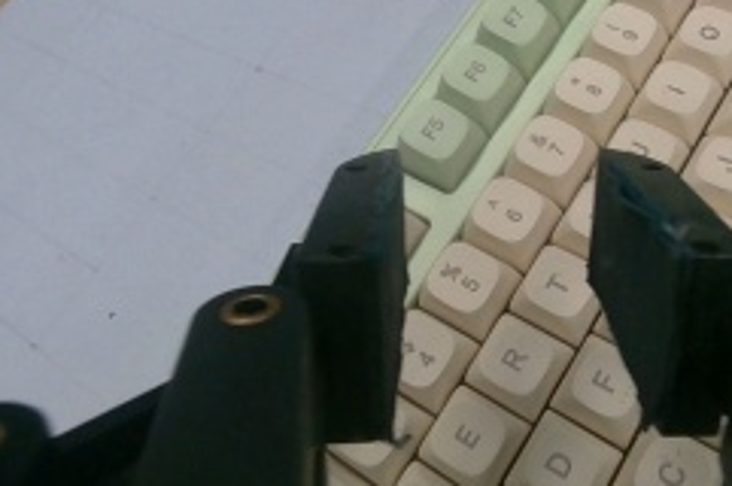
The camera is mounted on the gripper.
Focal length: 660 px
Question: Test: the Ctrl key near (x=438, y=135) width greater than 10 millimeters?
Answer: yep

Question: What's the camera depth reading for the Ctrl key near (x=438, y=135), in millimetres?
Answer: 161 millimeters

